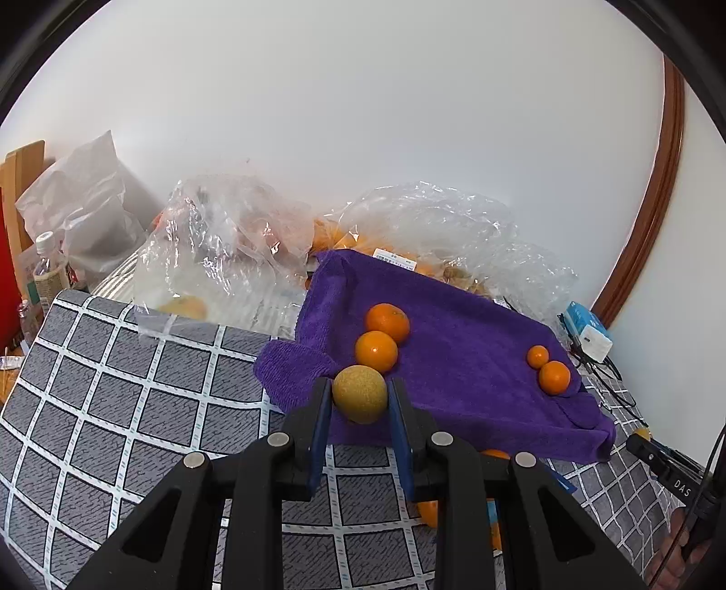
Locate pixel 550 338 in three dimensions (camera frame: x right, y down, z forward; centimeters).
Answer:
(28.4, 3.5, 34.2)

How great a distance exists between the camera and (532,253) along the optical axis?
15.70 inches

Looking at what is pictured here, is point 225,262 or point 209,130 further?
point 209,130

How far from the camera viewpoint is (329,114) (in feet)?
1.09

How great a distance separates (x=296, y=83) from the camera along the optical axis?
0.976ft

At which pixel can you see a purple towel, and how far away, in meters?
[453,362], 0.266 meters

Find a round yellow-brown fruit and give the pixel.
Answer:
[360,394]

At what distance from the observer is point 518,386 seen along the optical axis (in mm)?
266

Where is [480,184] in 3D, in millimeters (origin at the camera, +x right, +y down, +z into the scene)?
(205, -220, 402)

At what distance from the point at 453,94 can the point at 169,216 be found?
16.66 inches

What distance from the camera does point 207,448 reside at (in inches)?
5.18

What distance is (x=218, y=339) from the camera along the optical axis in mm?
190

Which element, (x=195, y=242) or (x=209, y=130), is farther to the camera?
(x=209, y=130)

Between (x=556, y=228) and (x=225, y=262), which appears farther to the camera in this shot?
(x=556, y=228)

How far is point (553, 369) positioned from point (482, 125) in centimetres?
37.9

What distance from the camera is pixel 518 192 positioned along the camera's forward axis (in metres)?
0.41

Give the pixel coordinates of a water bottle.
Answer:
(48, 268)

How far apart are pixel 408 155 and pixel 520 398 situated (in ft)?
1.21

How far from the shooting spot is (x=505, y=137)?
35.2 cm

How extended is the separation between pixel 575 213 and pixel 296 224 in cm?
54.9
